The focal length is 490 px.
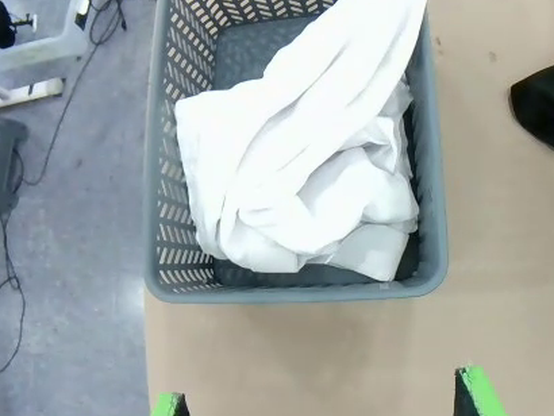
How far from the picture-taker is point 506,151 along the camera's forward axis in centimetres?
43.6

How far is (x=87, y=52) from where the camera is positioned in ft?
5.431

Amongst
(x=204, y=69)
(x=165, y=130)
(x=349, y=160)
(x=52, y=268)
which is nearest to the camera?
(x=349, y=160)

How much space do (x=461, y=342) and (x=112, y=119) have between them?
1426mm

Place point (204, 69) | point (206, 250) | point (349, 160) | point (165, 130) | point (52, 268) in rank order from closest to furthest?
1. point (349, 160)
2. point (165, 130)
3. point (206, 250)
4. point (204, 69)
5. point (52, 268)

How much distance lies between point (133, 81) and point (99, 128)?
0.637 feet

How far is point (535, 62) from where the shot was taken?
1.448ft

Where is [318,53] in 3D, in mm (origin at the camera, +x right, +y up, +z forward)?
(29, 117, 354)

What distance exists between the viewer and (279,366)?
1.498 ft

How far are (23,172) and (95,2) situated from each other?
0.692 meters

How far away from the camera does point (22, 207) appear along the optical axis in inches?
63.83

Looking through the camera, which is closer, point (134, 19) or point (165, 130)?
point (165, 130)

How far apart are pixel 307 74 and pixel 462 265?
0.227 m

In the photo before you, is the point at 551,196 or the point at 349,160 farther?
the point at 551,196

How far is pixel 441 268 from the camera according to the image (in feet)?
1.030

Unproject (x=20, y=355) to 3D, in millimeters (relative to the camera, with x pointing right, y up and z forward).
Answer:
(-935, -507, 1537)

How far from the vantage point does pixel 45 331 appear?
1.521 meters

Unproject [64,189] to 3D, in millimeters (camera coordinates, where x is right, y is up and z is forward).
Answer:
(-735, 71, 1580)

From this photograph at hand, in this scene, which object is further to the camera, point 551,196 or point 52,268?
point 52,268

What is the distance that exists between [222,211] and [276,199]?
5.0 cm

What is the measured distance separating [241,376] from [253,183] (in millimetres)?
209

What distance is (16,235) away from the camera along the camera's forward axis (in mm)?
1610

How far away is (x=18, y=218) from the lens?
5.315ft
